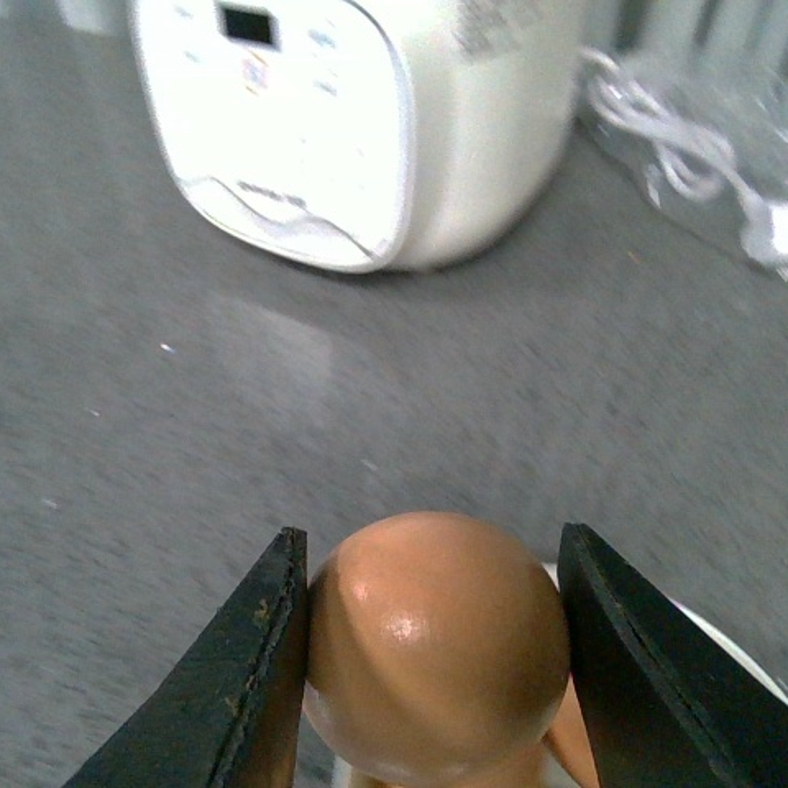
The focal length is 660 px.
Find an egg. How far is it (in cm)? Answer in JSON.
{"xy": [439, 664], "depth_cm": 8.2}
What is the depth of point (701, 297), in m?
0.345
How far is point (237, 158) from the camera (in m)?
0.317
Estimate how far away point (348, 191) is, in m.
0.297
